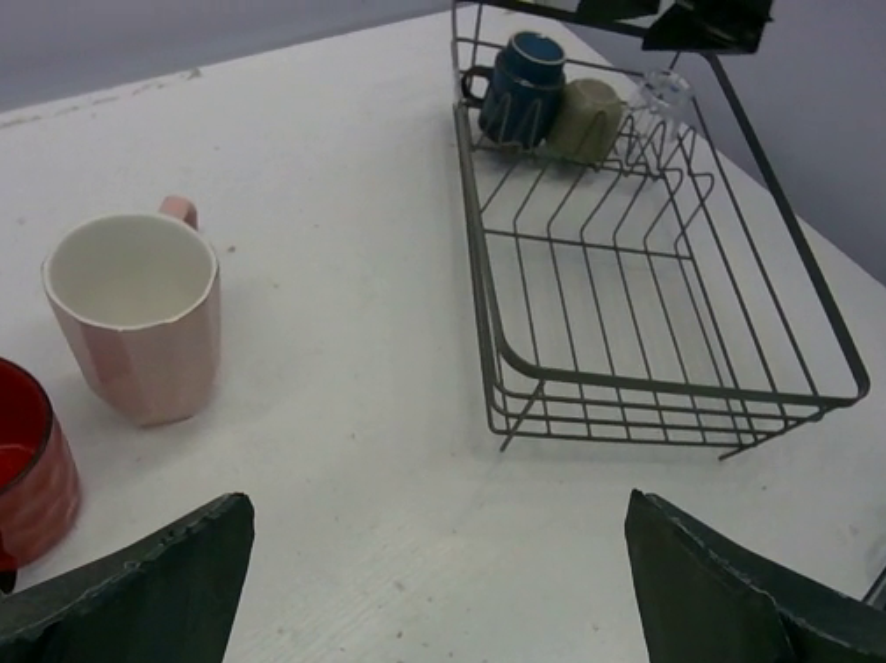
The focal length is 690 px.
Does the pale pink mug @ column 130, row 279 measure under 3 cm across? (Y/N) N.
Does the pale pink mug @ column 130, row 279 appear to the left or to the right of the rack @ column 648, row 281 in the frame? left
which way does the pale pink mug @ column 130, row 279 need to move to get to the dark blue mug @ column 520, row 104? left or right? right
